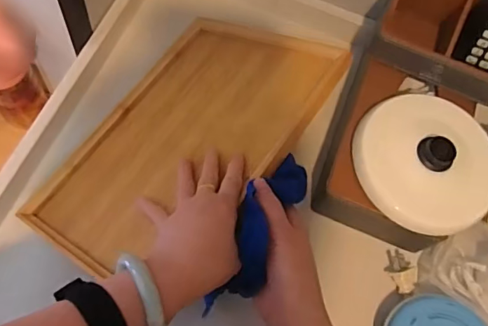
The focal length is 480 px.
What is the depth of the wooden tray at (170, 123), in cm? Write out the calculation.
Edges: (303, 38), (86, 271)
True size ≈ 34.3 cm
Apparent size = √((303 - 86)² + (271 - 38)²) = 318 px
Depth = focal length × true size / apparent size = 480 × 34.3 / 318 = 51.8 cm
